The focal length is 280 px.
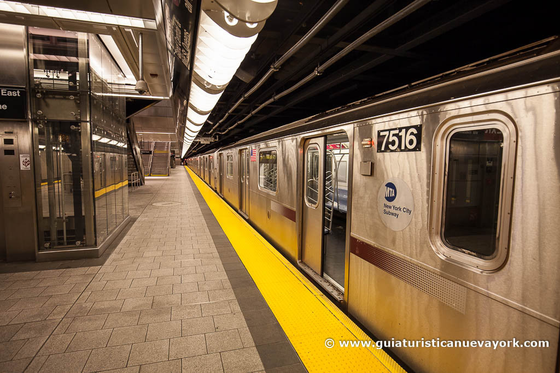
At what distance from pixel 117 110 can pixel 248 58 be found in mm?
4038

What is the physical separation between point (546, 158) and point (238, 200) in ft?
26.3

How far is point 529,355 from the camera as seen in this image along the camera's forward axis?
1.40m

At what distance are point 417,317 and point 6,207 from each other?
5.89 meters

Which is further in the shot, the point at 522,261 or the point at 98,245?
the point at 98,245

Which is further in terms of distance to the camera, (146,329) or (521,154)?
(146,329)

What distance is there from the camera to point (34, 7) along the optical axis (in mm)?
3551

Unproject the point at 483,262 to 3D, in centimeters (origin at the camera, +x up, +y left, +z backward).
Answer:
(-44, -117, -161)

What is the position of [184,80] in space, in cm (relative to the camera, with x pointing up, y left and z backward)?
(147, 132, -387)

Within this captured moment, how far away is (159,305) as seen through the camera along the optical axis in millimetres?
3211

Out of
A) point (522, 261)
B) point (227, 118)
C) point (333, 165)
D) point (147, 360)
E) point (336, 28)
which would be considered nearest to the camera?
point (522, 261)

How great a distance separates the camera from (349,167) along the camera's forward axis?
2891mm

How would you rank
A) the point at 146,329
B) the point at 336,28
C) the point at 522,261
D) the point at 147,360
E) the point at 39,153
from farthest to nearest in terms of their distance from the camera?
the point at 39,153
the point at 336,28
the point at 146,329
the point at 147,360
the point at 522,261

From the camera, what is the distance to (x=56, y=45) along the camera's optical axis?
4438mm

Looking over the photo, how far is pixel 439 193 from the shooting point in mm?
1906

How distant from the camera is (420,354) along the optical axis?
6.74 ft

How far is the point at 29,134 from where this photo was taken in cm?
439

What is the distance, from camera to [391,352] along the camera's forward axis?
92.6 inches

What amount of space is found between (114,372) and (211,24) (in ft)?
9.36

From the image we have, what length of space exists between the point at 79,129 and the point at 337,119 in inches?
168

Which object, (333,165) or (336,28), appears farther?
(333,165)

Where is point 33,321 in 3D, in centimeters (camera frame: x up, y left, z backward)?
(-137, 250, -285)

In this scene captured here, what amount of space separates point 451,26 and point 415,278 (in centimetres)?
227
